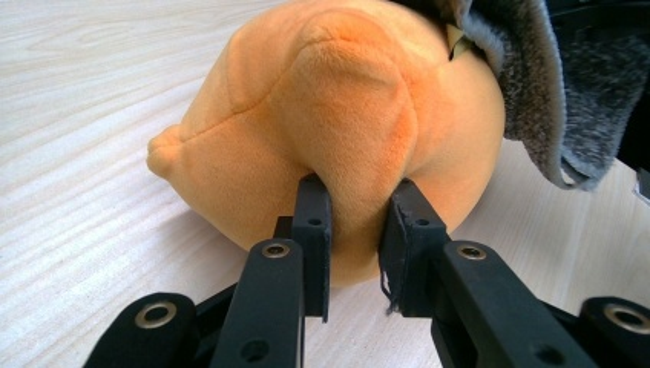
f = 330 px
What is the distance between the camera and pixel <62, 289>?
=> ~12.7 cm
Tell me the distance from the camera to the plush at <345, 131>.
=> ~8.7 cm
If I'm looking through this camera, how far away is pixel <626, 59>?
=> ~12.6 cm
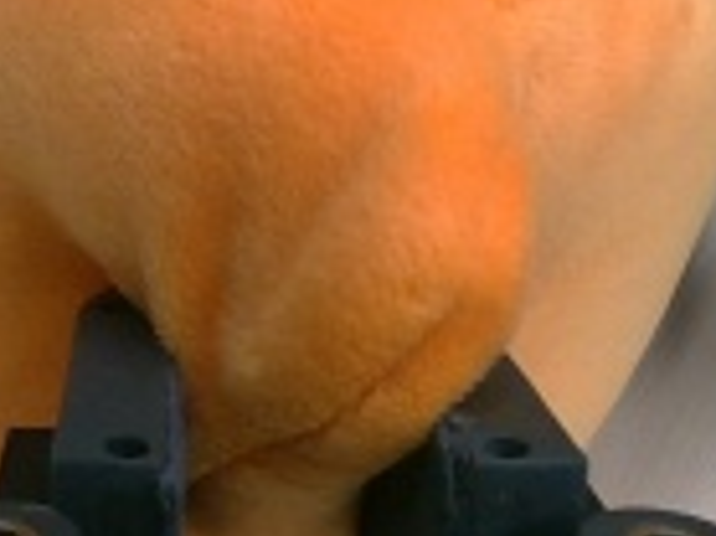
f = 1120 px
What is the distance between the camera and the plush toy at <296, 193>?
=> ~8.0 cm
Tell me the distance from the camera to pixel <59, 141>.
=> ~8.3 cm
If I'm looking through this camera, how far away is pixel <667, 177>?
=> ~10.3 cm
